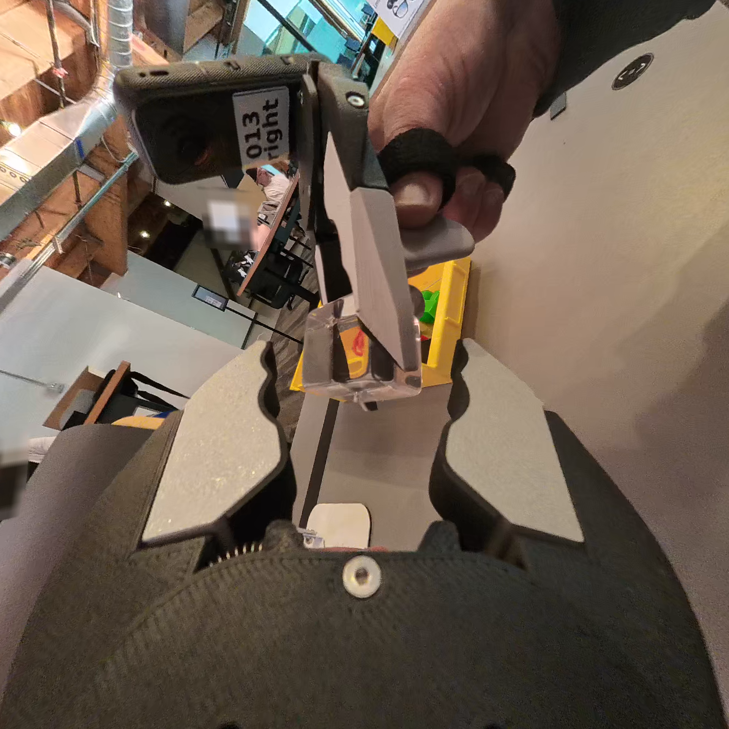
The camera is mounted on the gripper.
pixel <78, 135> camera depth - 291 centimetres
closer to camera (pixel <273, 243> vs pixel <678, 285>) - Pixel <678, 285>
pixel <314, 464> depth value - 57 centimetres
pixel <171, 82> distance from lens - 13 centimetres
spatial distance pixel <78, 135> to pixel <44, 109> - 126 centimetres
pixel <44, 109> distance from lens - 345 centimetres
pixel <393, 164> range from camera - 11 centimetres
